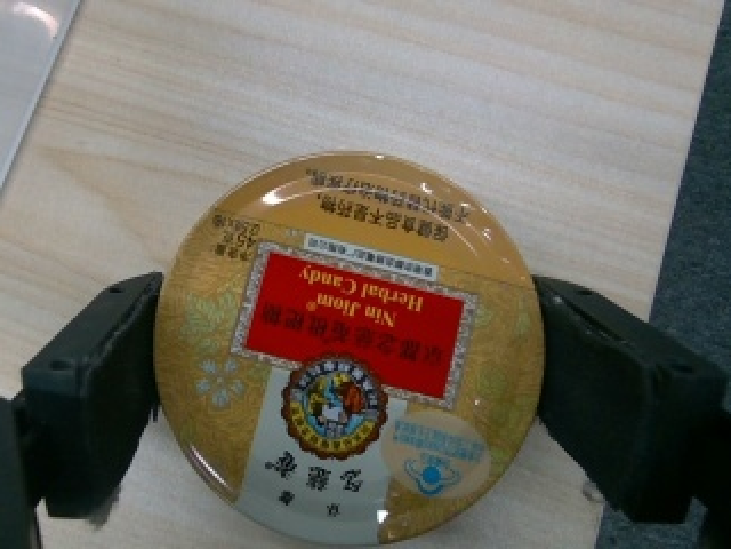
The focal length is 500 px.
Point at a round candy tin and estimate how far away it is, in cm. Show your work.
Location: (348, 330)
Endpoints: (156, 348), (542, 348)
Span in pixels = 542 − 156 = 386 px
Physical span ≈ 6.0 cm
Depth = focal length × physical span ÷ span in pixels = 500 × 6.0 ÷ 386 = 7.8 cm
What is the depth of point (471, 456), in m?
0.075
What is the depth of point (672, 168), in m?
0.116
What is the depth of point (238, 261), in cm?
7.8
